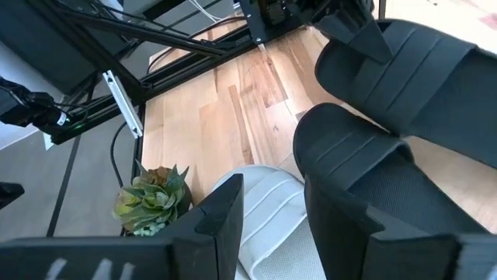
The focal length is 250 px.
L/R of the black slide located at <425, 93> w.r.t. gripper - Right
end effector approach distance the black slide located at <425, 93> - 5 inches
